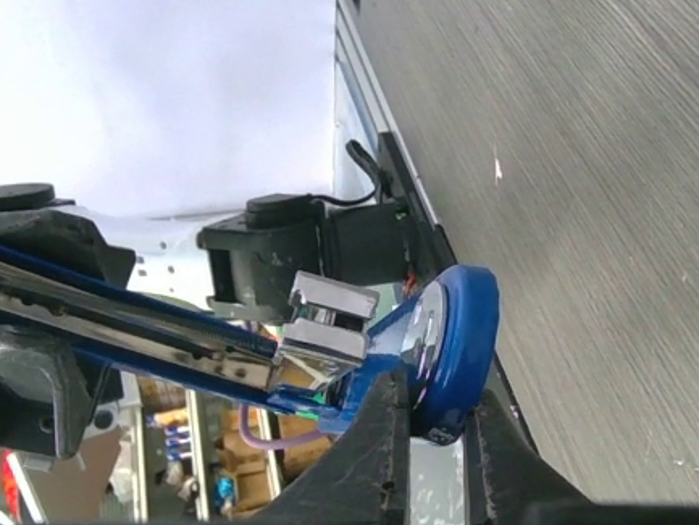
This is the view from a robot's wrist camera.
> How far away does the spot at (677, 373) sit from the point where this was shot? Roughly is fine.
approx. 235mm
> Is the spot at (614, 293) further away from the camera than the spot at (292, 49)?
no
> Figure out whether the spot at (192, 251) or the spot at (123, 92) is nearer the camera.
the spot at (192, 251)
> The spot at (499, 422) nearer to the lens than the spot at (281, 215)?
yes
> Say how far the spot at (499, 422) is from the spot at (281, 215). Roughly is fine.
approx. 400mm
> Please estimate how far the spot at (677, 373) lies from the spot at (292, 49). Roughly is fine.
approx. 613mm
